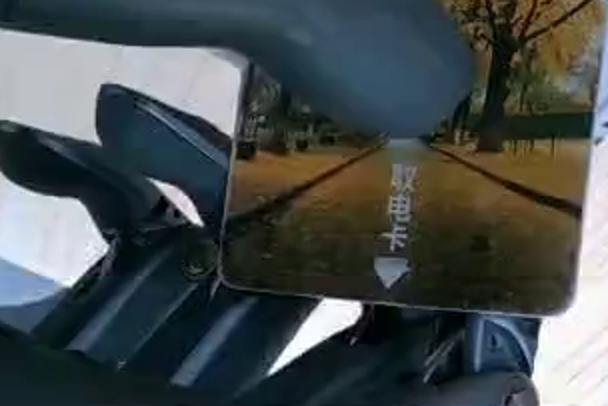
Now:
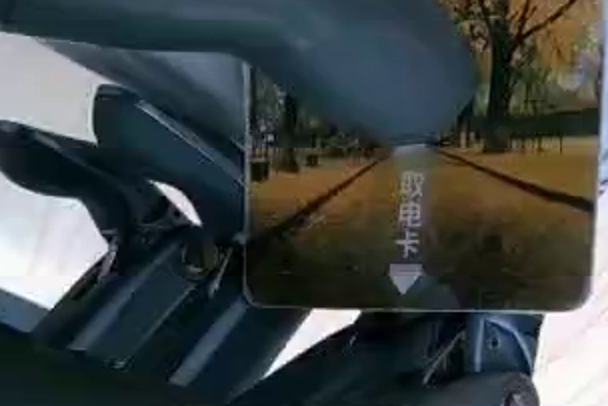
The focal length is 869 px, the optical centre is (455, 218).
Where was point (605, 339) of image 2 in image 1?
[600, 295]
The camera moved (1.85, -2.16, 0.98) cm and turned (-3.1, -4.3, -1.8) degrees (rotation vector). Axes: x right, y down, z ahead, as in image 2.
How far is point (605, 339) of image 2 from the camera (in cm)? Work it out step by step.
In image 1: (600, 295)
Lens distortion: small
Corrected for the turn = (600, 295) rotated by (3.1, 4.3, 1.8) degrees = (666, 254)
Disparity in y = 254 - 339 = -85 px
Pixels from centre = 254 - 218 = 36 px
Depth = (focal length * move down - pixels from centre * move ahead) / disparity = (869 * (-2.16) - 36 * 0.98) / (-85) = (-1877.04 - 35.28) / (-85) = -1912.32 / (-85) = 22.5 cm
